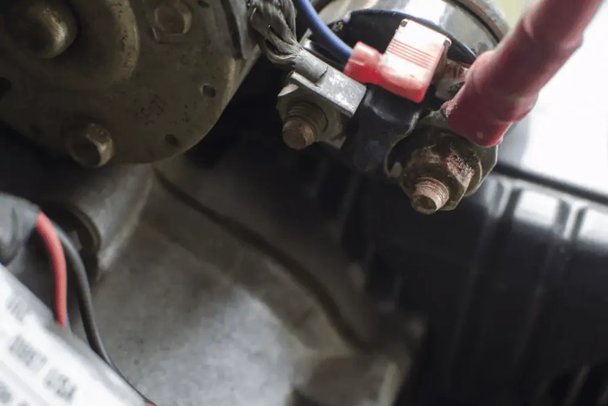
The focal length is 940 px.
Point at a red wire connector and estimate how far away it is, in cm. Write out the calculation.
Location: (400, 61)
Edge pixels: (347, 75), (449, 42)
Size in the image = √((449 - 347)² + (75 - 42)²) = 107 px
Real size ≈ 3.0 cm
Depth = focal length × real size / size in the image = 940 × 3.0 / 107 = 26.4 cm
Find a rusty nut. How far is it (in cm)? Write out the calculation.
Location: (440, 173)
Edge pixels: (412, 205), (469, 143)
Size in the image = √((469 - 412)² + (205 - 143)²) = 84 px
Real size ≈ 2.4 cm
Depth = focal length × real size / size in the image = 940 × 2.4 / 84 = 26.9 cm
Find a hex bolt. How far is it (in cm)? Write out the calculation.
Location: (90, 145)
Edge pixels: (66, 134), (113, 156)
Size in the image = √((113 - 66)² + (156 - 134)²) = 52 px
Real size ≈ 1.5 cm
Depth = focal length × real size / size in the image = 940 × 1.5 / 52 = 27.1 cm
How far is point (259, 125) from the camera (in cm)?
32.2
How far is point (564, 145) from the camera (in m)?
0.315
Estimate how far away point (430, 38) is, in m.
0.262
